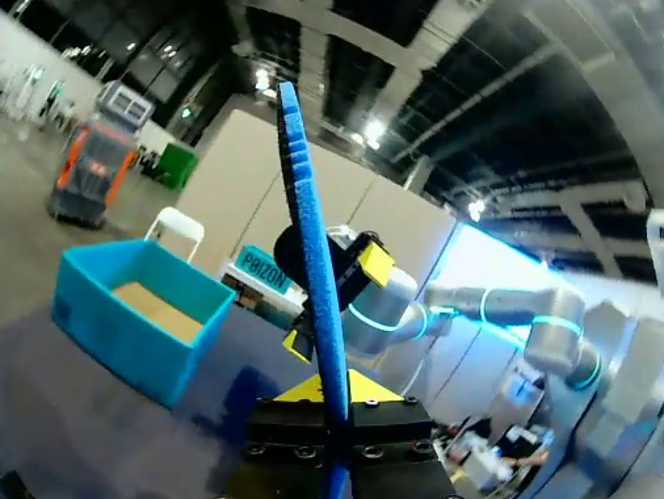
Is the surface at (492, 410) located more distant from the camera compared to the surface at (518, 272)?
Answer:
yes
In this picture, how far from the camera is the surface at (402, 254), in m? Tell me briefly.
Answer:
Depth: 2.3 m.
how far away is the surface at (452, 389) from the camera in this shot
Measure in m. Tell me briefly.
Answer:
The surface at (452, 389) sits about 2.3 m away.
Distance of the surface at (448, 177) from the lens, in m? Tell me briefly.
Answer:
6.8 m or so.
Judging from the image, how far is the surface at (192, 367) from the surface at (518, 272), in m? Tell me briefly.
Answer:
Approximately 2.2 m.
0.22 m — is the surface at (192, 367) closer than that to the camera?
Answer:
no
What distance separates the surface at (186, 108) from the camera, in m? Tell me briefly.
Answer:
Maybe 6.2 m.
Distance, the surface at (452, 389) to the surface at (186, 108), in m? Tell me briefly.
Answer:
Around 8.4 m, point to point.
